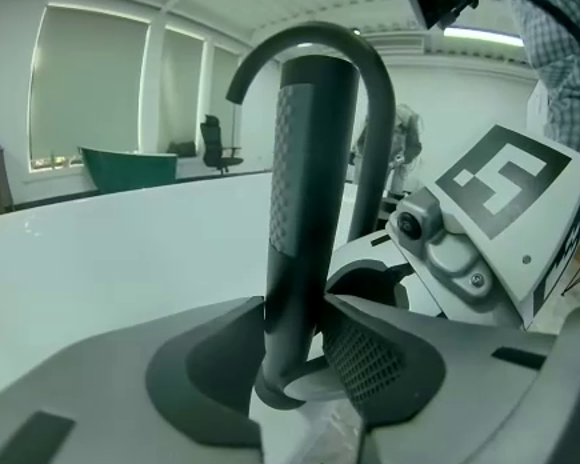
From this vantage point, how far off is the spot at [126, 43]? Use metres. The spot at [126, 43] appears at a camera distance of 1.6 m.
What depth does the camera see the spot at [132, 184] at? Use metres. In this image, the depth of the spot at [132, 184] is roughly 2.0 m.
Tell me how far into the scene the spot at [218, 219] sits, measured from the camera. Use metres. The image puts the spot at [218, 219] at a depth of 0.6 m.
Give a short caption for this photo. Robot gripper at a black faucet
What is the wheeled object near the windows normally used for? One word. Sitting
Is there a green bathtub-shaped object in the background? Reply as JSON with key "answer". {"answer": "yes"}
